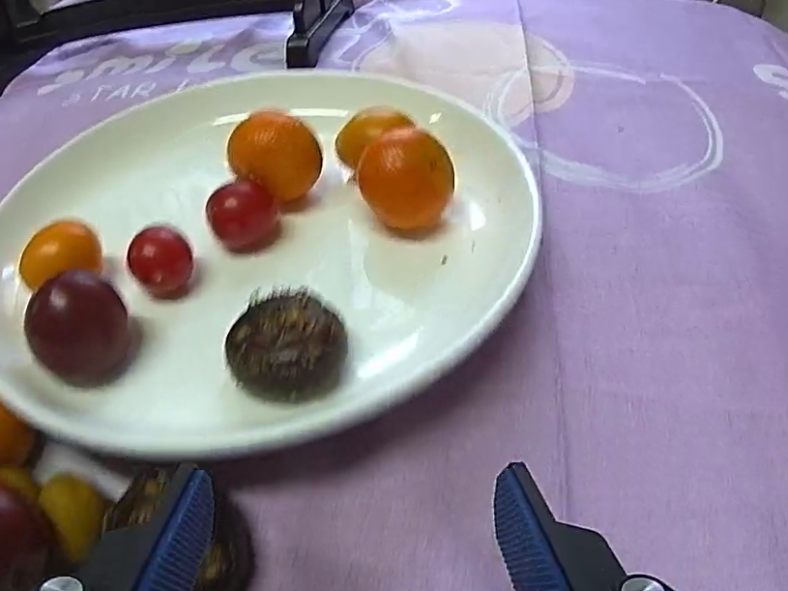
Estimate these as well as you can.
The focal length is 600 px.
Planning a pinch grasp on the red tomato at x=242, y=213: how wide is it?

2.9 cm.

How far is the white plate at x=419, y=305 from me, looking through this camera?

23.1 cm.

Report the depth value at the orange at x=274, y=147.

25.7 cm.

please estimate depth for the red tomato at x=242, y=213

24.7 cm.

